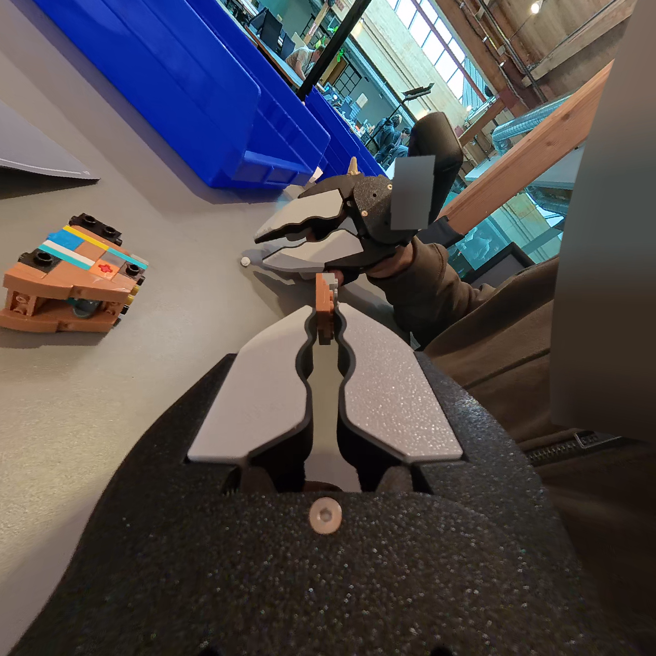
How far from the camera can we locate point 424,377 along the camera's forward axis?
85mm

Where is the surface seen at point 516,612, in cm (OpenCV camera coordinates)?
(2.7, 4.1, 3.9)

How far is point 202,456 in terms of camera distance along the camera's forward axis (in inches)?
2.50

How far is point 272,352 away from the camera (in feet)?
0.32

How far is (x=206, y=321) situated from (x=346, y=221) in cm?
18.3

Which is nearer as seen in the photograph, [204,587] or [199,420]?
[204,587]

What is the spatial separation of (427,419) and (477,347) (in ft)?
1.00

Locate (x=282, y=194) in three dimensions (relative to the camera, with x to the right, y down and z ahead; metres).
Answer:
(-0.071, -0.207, 0.429)

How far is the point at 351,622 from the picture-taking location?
0.04 m

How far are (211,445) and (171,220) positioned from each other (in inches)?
8.32

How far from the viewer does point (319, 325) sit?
0.14 metres

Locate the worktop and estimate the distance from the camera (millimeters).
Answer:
(89, 408), 116 millimeters

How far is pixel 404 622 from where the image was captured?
3.9cm

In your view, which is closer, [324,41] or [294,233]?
[294,233]

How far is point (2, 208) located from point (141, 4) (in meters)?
0.22

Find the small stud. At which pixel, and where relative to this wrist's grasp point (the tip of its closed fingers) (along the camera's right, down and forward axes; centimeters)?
(245, 262), offset (-7.5, -5.1, 10.7)

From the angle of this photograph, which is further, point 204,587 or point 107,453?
point 107,453

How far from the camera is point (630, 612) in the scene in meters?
0.14

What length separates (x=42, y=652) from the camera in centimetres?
3.9
